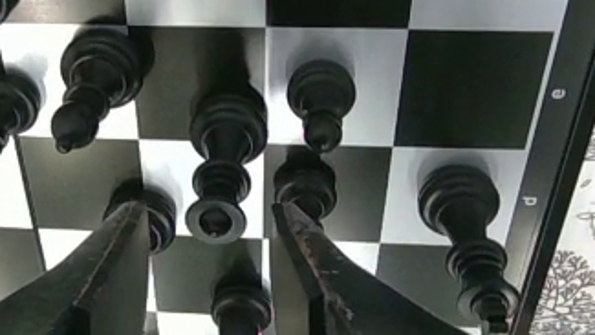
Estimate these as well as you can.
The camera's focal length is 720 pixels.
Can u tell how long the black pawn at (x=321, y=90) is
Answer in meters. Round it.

0.02

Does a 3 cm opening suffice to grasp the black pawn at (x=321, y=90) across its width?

yes

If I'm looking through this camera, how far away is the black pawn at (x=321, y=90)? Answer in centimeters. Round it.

16

